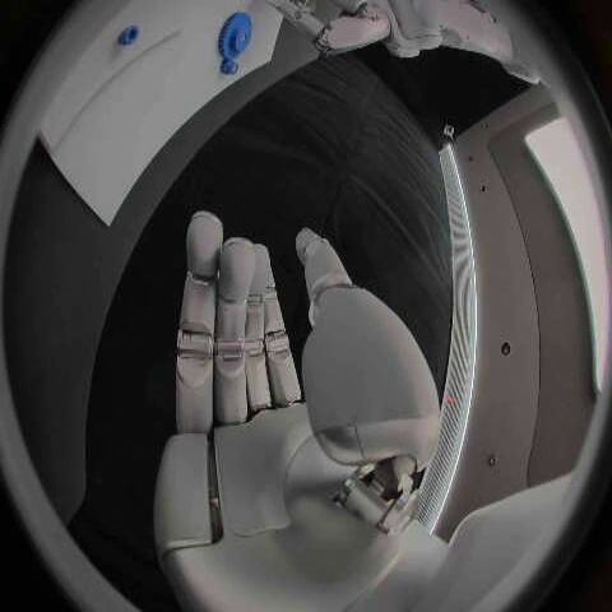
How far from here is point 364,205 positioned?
2.720ft

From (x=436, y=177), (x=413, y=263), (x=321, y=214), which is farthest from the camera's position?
(x=436, y=177)

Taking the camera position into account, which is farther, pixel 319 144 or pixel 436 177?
pixel 436 177

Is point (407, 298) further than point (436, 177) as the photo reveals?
No

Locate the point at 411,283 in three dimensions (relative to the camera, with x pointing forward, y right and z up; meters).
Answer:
(0.929, 0.681, 0.102)

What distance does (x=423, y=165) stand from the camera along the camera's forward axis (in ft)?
4.128

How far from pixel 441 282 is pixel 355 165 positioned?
39.80 inches

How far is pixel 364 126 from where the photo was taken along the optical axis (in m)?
0.935

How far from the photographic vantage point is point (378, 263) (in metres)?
0.827

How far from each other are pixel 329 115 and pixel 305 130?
11.24 inches

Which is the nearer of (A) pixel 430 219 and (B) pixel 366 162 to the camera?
(B) pixel 366 162

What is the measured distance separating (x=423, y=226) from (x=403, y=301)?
2.086 feet

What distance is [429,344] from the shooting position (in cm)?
94.7

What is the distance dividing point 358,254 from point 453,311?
1167 millimetres

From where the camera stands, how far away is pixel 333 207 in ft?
2.447

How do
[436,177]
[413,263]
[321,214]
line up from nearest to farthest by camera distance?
[321,214]
[413,263]
[436,177]

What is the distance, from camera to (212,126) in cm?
21.3

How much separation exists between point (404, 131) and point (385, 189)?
0.992 m

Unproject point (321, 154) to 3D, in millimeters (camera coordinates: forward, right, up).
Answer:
(748, 105, 617)

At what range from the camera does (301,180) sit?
67.4 cm

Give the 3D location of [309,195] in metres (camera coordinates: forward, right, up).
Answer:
(0.696, 0.034, 0.384)

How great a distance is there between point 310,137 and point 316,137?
0.141ft

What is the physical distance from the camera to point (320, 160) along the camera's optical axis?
0.742 metres
